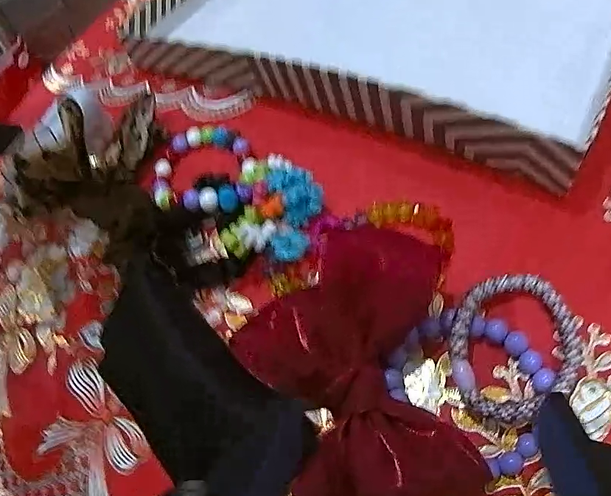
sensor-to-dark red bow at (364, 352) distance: 0.158 m
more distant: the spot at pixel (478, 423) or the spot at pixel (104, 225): The spot at pixel (104, 225)
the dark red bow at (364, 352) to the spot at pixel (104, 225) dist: 0.135 m
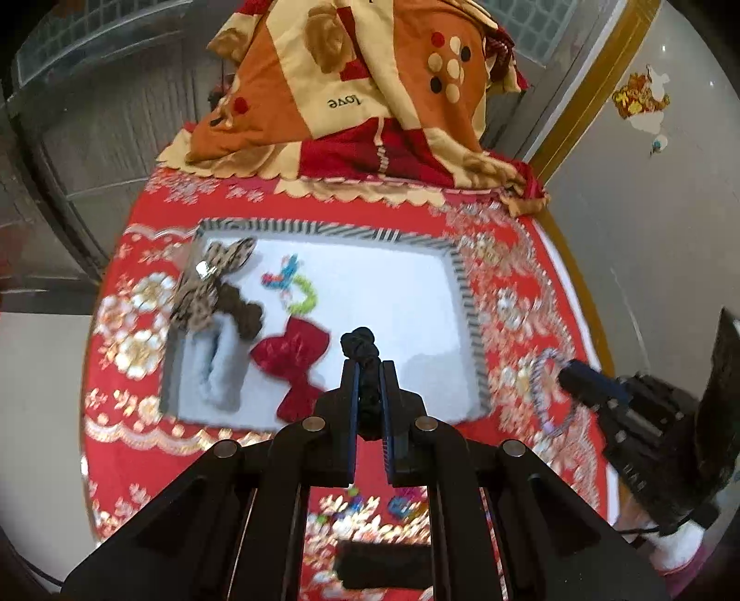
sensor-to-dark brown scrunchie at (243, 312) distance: 0.267 m
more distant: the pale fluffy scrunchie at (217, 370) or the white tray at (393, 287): The white tray
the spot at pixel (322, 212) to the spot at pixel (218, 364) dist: 0.253 m
